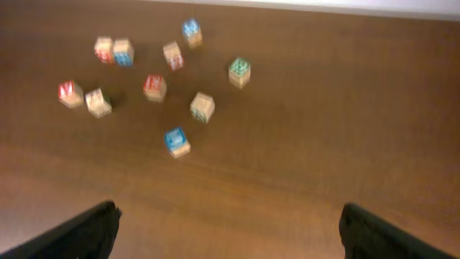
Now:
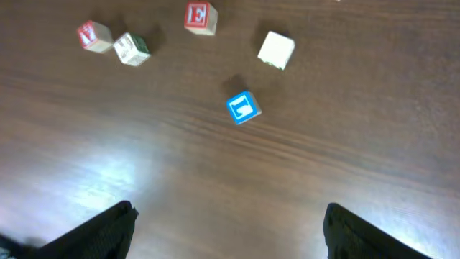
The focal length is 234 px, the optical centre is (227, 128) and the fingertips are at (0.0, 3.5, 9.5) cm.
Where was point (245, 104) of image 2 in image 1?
[177, 135]
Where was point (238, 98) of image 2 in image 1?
[173, 131]
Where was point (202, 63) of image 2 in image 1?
[151, 116]
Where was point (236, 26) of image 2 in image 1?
[179, 97]
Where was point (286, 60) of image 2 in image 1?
[209, 115]
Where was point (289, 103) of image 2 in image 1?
[210, 141]
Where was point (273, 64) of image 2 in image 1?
[200, 118]
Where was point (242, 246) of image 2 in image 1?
out of view
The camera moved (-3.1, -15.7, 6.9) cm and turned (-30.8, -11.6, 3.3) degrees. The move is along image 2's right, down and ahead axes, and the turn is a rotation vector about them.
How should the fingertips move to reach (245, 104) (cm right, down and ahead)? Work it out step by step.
In image 1: (177, 135)
Lens distortion: small
Without the rotation = (177, 135) rotated by (30.8, 11.6, -3.3) degrees = (219, 1)
Parallax in y = 1 - 104 = -103 px
Pixels from centre = 1 - 128 = -127 px
Depth = (focal length × move down - pixels from centre × move ahead) / parallax = (234 × (-15.7) - (-127) × 6.9) / (-103) = (-3673.8 - (-876.3)) / (-103) = -2797.5 / (-103) = 27.2 cm
Right of the camera = (x - centre x) × depth / focal length = (245 - 227) × 27.2 / 234 = 2.1 cm
Down from the camera = (y - centre y) × depth / focal length = (104 - 128) × 27.2 / 234 = -2.8 cm
Offset = (right, down, depth) - fingertips = (2.1, -2.8, 27.2) - (0.0, 3.5, 9.5) = (2.1, -6.3, 17.7) cm
Would closing now pinch that exact spot? no
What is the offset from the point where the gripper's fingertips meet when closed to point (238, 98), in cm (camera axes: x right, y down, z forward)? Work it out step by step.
In image 1: (173, 131)
Lens distortion: small
Without the rotation = (173, 131) rotated by (30.8, 11.6, -3.3) degrees = (214, -4)
Parallax in y = -4 - 98 = -102 px
Pixels from centre = -4 - 128 = -132 px
Depth = (focal length × move down - pixels from centre × move ahead) / parallax = (234 × (-15.7) - (-132) × 6.9) / (-102) = (-3673.8 - (-910.8)) / (-102) = -2763 / (-102) = 27.1 cm
Right of the camera = (x - centre x) × depth / focal length = (238 - 227) × 27.1 / 234 = 1.3 cm
Down from the camera = (y - centre y) × depth / focal length = (98 - 128) × 27.1 / 234 = -3.5 cm
Offset = (right, down, depth) - fingertips = (1.3, -3.5, 27.1) - (0.0, 3.5, 9.5) = (1.3, -7.0, 17.6) cm
Would closing now pinch that exact spot? no
